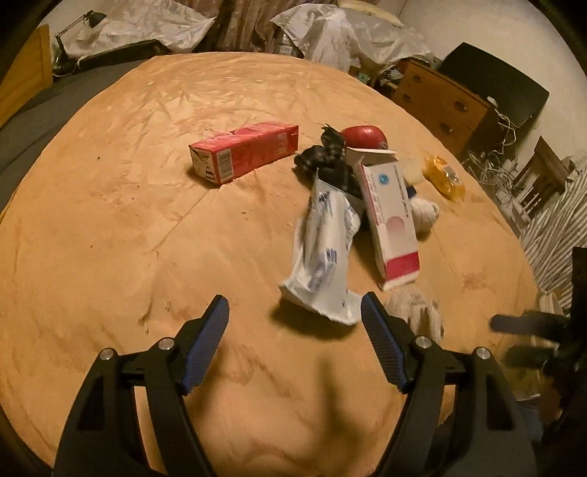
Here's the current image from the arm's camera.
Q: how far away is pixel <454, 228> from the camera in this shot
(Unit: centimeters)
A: It's roughly 29.1 cm from the lens.
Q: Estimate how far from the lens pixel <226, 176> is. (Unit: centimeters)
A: 22.0 cm from the camera.
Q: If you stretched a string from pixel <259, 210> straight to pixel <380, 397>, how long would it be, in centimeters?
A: Around 19.7 cm.
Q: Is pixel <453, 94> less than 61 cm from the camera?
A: no
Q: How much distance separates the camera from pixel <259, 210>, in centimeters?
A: About 21.4 cm from the camera.
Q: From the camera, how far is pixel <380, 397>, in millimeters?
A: The camera is 134 mm from pixel <380, 397>.
